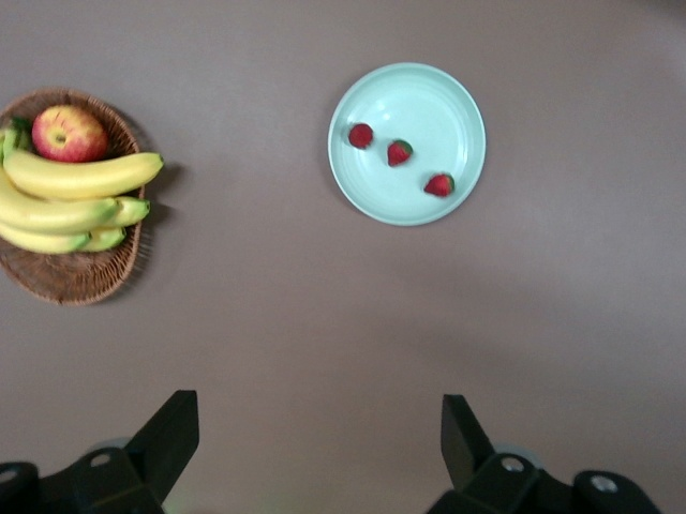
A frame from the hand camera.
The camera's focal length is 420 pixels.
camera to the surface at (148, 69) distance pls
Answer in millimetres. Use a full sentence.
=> The z-distance from the camera to the surface at (148, 69) is 532 mm.
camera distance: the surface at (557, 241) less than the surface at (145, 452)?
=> no
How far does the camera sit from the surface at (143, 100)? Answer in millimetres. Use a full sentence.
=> The photo places the surface at (143, 100) at a depth of 539 mm.
